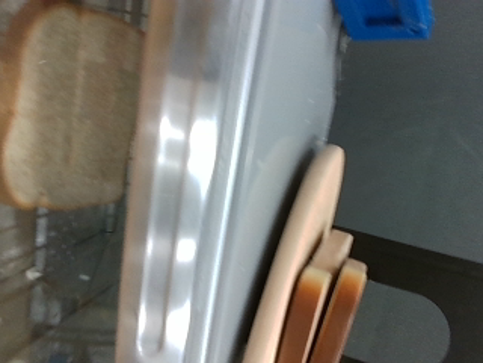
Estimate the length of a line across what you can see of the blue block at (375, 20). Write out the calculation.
Physical size ≈ 4.4 cm
Edge pixels: (343, 20), (433, 20)
Size in the image = 433 - 343 = 90 px
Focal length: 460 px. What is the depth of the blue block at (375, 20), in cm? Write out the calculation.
Distance from the camera = focal length × physical size / size in the image = 460 × 4.4 / 90 = 22.5 cm
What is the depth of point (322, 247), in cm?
26.1
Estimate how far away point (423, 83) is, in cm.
44.5
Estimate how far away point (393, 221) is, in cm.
48.0
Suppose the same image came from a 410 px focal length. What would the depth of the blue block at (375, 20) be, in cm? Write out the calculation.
Distance from the camera = focal length × physical size / size in the image = 410 × 4.4 / 90 = 20.0 cm
